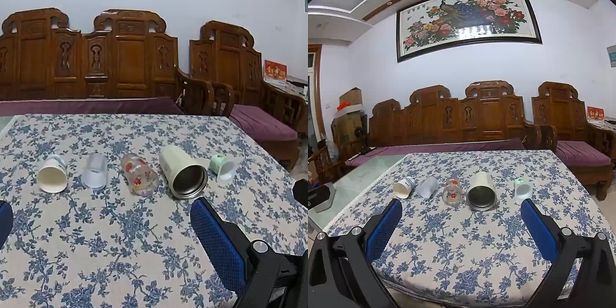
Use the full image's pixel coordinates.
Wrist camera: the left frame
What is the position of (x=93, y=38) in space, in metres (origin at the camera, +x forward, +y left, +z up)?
(1.364, 0.395, 0.815)

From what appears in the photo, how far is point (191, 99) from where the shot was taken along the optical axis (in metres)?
1.285

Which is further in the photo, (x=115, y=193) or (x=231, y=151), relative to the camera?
(x=231, y=151)

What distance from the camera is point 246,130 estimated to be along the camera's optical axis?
1.199m

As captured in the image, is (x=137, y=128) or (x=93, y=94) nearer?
(x=137, y=128)

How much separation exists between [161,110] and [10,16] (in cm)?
131.6

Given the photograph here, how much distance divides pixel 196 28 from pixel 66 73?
3.456 ft

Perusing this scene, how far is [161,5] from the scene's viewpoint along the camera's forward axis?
54.75 inches

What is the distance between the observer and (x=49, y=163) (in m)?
0.452

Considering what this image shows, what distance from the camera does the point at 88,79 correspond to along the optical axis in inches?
56.42

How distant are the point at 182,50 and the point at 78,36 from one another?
2.596 ft

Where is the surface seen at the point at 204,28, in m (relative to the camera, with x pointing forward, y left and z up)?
(1.508, -0.451, 0.954)

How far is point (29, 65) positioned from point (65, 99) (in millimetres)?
376

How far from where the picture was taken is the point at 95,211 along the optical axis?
44.0 cm

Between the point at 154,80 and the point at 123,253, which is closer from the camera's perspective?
the point at 123,253

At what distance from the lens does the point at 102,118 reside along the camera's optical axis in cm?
87.9

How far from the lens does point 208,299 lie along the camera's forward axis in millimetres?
299
